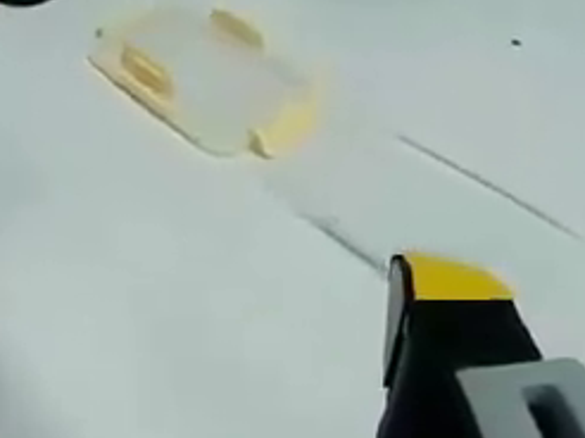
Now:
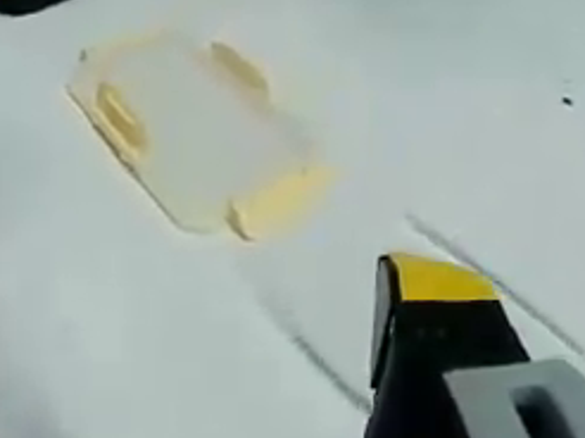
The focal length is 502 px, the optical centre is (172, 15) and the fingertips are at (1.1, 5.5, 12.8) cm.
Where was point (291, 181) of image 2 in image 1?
[296, 112]
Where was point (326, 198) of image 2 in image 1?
[328, 124]
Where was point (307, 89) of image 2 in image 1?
[299, 42]
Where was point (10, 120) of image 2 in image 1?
[43, 88]
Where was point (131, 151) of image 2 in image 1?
[159, 99]
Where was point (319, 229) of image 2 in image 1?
[326, 147]
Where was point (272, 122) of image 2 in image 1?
[273, 69]
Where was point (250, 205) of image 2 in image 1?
[267, 132]
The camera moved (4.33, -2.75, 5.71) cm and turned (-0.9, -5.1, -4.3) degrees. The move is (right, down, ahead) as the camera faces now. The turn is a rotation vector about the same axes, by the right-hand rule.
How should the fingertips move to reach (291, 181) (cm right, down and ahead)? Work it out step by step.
Same point in image 1: (296, 112)
Lens distortion: too large to triangulate
Estimated depth ~ 27.9 cm
Right of the camera ~ 7.0 cm
Down from the camera ~ 9.8 cm
From the fingertips = (right, down, depth) - fingertips = (7.0, 9.8, 27.9) - (1.1, 5.5, 12.8) = (5.9, 4.3, 15.1) cm
Between the fingers? no
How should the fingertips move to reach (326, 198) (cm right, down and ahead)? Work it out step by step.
Same point in image 1: (328, 124)
Lens distortion: too large to triangulate
Estimated depth ~ 27.4 cm
Right of the camera ~ 9.2 cm
Down from the camera ~ 10.9 cm
From the fingertips = (right, down, depth) - fingertips = (9.2, 10.9, 27.4) - (1.1, 5.5, 12.8) = (8.1, 5.4, 14.6) cm
Between the fingers? no
